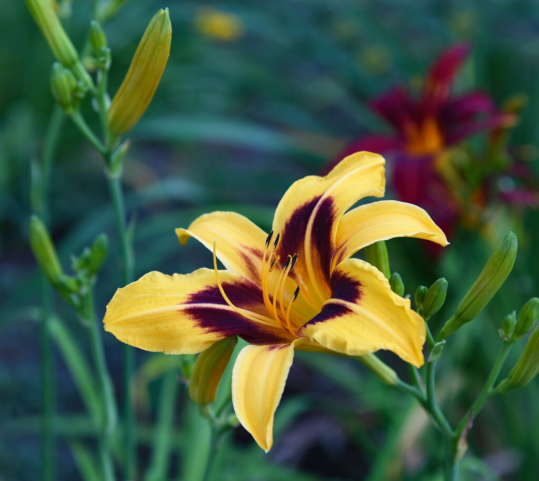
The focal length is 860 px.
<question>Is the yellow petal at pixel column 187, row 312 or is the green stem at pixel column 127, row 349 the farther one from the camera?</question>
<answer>The green stem.</answer>
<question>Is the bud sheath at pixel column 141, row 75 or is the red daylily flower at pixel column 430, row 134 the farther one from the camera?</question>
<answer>The red daylily flower.</answer>
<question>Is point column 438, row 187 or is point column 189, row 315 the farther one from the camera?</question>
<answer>Point column 438, row 187.</answer>
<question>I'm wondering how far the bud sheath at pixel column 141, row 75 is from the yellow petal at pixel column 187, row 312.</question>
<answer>Roughly 0.109 m.</answer>
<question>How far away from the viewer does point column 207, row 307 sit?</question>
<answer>Roughly 0.353 m.</answer>
